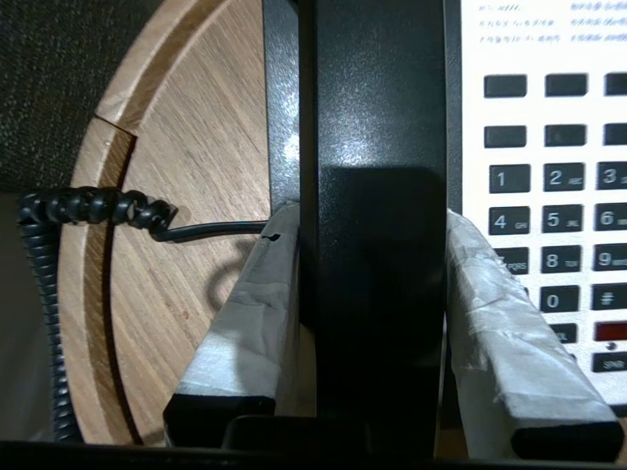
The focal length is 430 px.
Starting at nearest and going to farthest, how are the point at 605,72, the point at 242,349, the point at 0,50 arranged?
the point at 242,349 < the point at 605,72 < the point at 0,50

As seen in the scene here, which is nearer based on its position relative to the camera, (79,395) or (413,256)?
(413,256)

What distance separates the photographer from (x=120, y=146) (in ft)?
0.639

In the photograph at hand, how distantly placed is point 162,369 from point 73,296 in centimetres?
5.1

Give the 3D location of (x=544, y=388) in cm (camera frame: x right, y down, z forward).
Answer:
(3.4, 2.2, 6.0)

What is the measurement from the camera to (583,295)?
170 millimetres

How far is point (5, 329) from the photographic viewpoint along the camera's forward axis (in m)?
0.382

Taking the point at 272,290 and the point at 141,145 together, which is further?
the point at 141,145

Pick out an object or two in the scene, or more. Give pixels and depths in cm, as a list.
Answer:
- keypad [564,216]: 16.9 cm

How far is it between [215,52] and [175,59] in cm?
1.8

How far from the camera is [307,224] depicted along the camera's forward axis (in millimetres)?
94

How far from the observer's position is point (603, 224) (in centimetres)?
16.7

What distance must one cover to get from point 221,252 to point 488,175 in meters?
0.121

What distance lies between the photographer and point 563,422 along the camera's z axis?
0.055m

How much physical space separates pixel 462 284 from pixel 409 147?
31 millimetres

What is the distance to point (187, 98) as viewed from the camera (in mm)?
195

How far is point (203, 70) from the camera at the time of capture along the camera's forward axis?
0.634 ft

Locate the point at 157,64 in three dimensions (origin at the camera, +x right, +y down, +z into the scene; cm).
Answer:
(-6.9, -7.6, 19.2)
